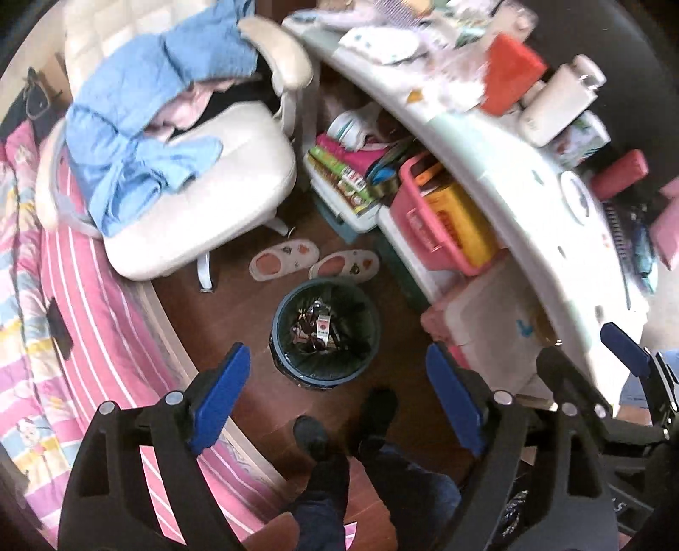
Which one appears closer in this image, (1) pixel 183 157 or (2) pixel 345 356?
(1) pixel 183 157

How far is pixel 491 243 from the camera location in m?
0.446

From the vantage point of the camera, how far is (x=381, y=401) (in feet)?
2.783

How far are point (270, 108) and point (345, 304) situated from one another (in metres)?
0.589

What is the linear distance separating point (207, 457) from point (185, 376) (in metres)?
0.249

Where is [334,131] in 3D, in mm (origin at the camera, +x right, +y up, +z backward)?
(-10, 380, -612)

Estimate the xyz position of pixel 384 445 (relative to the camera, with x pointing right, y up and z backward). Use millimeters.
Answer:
(141, -517, -667)

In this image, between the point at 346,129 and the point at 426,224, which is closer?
the point at 426,224

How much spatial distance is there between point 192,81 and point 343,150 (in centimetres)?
46.1

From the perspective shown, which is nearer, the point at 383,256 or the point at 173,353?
the point at 173,353

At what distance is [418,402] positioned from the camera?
2.972 ft

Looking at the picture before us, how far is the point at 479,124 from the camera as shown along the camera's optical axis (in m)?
0.297

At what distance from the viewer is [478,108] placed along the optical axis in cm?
30.8

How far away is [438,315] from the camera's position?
19.34 inches

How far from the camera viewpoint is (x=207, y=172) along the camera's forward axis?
1.607ft

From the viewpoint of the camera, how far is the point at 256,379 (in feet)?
2.811

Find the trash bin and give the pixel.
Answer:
(325,334)

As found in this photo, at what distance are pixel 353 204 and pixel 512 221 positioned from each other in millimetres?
492
